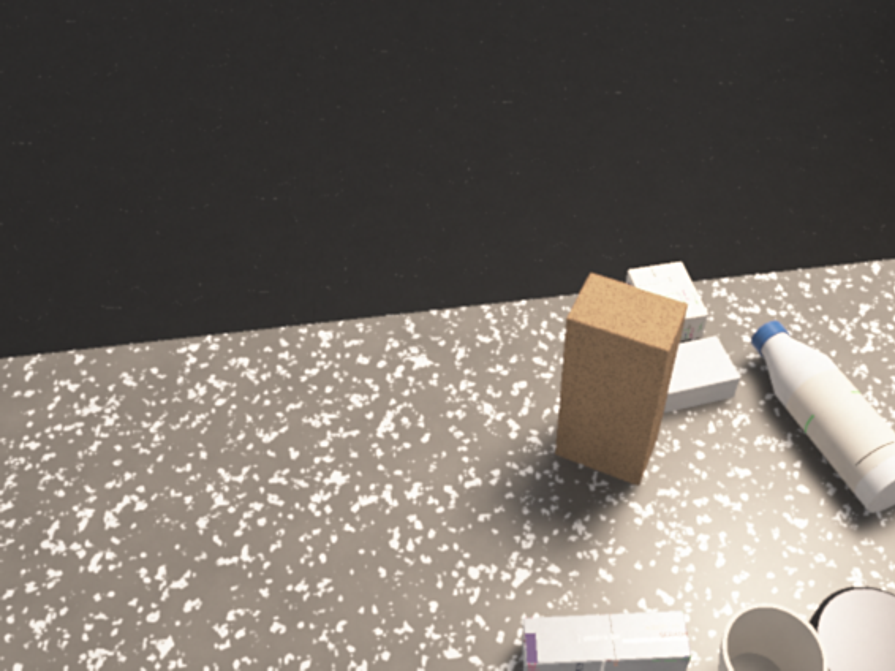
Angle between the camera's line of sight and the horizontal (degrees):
49
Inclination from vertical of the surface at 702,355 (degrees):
90
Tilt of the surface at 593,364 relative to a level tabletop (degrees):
90
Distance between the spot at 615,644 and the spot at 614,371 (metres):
0.17
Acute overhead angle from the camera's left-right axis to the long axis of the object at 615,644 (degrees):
0
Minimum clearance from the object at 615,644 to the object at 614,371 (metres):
0.11
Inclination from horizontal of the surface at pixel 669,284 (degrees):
0
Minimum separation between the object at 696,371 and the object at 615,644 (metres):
0.18
